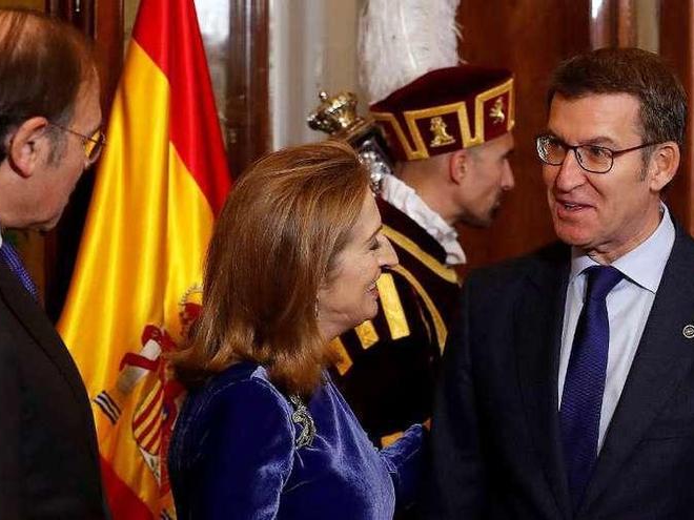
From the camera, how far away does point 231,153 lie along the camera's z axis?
380cm

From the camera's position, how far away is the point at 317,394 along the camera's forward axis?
80.7 inches

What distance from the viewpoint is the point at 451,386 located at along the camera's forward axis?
2.29 metres

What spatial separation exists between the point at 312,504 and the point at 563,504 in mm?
413

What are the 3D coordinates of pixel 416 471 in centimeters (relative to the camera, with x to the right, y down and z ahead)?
(13, 38, 238)

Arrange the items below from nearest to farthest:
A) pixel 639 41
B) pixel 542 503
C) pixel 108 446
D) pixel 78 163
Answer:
pixel 78 163
pixel 542 503
pixel 108 446
pixel 639 41

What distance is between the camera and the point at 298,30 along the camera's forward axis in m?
3.97

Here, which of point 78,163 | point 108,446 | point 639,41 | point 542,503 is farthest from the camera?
point 639,41

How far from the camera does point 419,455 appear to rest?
2.40m

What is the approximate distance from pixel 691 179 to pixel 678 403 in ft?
4.90

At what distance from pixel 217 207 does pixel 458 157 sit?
626mm

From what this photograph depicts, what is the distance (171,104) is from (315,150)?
127 cm

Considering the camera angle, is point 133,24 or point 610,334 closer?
point 610,334

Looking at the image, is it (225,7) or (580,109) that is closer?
(580,109)

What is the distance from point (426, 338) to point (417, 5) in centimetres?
101

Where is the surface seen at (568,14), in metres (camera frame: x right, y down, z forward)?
(0.62, -0.69, 3.71)

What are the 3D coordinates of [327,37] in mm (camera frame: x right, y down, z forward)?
(-60, -683, 4062)

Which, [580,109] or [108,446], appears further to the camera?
[108,446]

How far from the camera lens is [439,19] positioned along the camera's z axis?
143 inches

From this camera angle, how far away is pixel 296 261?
196cm

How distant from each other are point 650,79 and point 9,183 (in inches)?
43.1

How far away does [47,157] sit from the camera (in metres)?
1.68

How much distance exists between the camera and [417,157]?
3.34 meters
